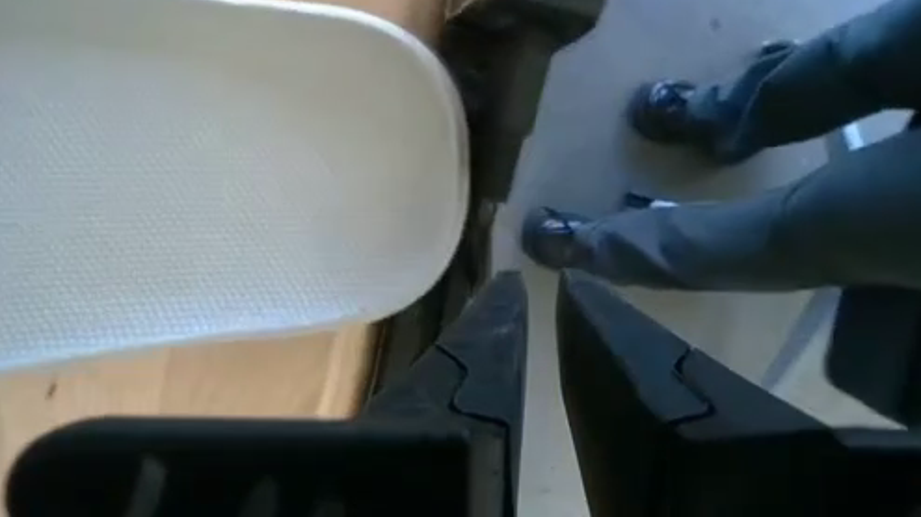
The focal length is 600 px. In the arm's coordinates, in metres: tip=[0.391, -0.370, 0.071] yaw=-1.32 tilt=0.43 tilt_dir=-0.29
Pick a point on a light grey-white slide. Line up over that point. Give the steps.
Light grey-white slide: pixel (170, 168)
Going straight down, the gripper lands at: (460, 265)
Gap right in the image ≈ -0.074 m
Gap up in the image ≈ 0.026 m
Image right, in the arm's axes = (cos(yaw), sin(yaw)) = (cos(-1.32), sin(-1.32)) = (0.248, -0.969)
Image up, in the arm's axes = (-sin(yaw), cos(yaw)) = (0.969, 0.248)
Move = gap right * image right + gap up * image up = -0.074 * (0.248, -0.969) + 0.026 * (0.969, 0.248) = (0.007, 0.078) m
Goal = tip + move = (0.391, -0.370) + (0.007, 0.078) = (0.398, -0.292) m
Length of the move = sqrt(0.007^2 + 0.078^2) = 0.078 m
Lined up to begin with (within 0.02 m)? 0.078 >= 0.02, so no
